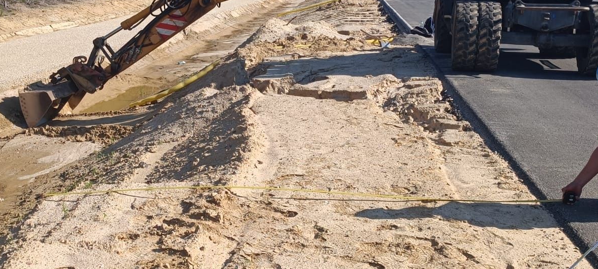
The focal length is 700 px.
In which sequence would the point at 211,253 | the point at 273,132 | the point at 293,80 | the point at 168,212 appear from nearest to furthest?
the point at 211,253 < the point at 168,212 < the point at 273,132 < the point at 293,80

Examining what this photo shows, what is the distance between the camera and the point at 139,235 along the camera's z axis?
5.14 meters

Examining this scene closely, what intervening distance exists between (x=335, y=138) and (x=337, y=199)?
1.84 m

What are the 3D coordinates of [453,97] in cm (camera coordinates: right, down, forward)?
(198, -47, 908)

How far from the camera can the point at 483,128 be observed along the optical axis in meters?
7.69

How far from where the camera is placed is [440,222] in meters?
5.07

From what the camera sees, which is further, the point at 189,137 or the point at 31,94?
the point at 31,94

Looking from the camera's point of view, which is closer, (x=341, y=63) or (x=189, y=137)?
(x=189, y=137)

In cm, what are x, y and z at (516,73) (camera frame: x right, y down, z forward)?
(335, -94, 1093)

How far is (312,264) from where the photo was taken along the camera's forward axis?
14.6 feet

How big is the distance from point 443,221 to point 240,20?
77.1 feet

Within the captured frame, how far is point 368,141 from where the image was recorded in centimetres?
725

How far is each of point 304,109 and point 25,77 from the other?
7.10 m

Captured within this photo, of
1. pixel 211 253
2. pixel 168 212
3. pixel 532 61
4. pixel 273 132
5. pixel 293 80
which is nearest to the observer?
pixel 211 253

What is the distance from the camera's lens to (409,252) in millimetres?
4595

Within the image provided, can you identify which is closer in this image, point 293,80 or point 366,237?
point 366,237

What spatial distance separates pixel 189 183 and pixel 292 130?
183 centimetres

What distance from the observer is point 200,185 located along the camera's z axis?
607 cm

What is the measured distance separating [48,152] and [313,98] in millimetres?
3897

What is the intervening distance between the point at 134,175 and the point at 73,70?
163 inches

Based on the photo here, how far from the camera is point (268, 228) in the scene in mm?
5084

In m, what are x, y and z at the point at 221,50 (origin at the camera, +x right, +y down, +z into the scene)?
(-2.25, -2.43, 20.01)

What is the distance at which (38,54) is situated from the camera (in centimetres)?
1554
